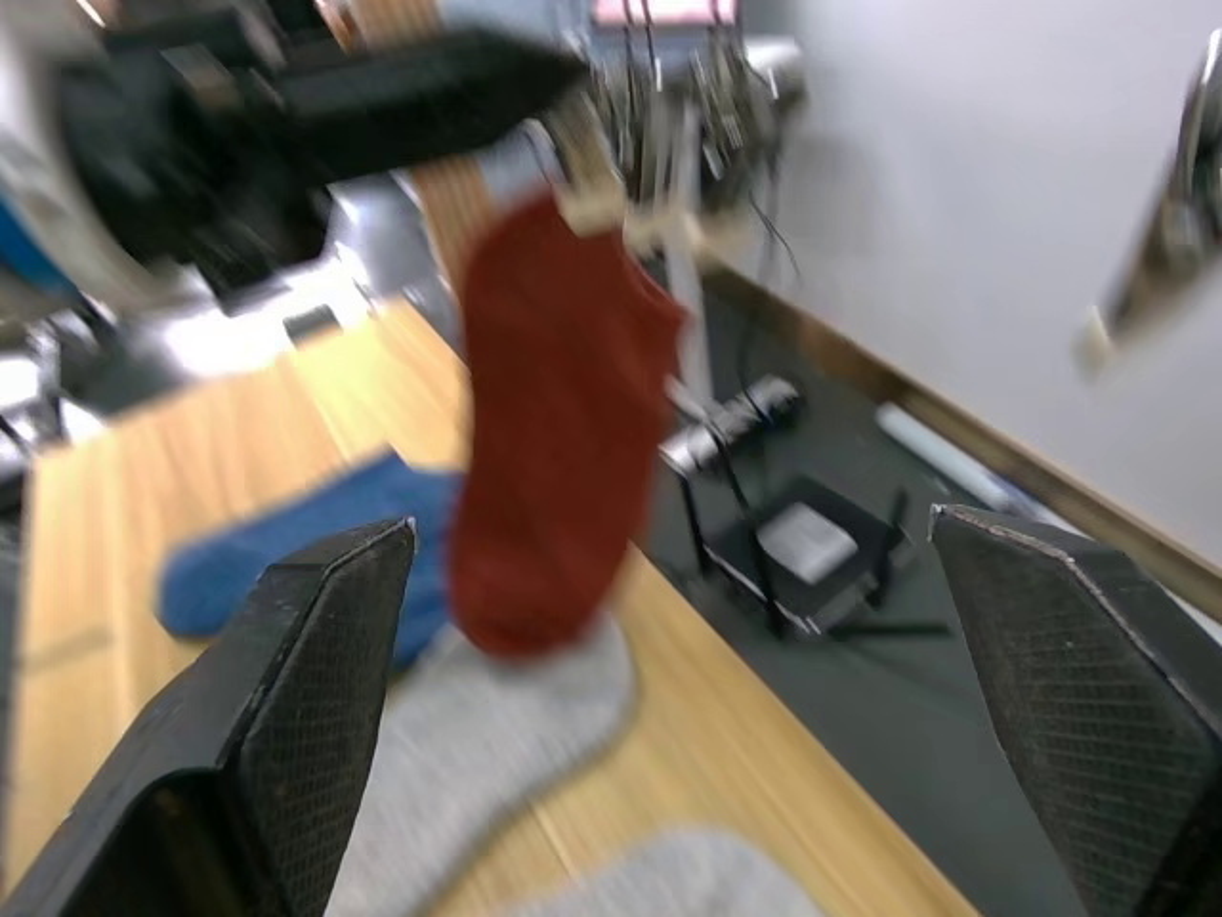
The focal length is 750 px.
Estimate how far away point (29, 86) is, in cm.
14.5
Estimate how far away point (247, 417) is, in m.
0.56
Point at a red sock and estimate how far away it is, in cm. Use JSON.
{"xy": [569, 329], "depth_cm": 25.9}
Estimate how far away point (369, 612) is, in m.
0.09
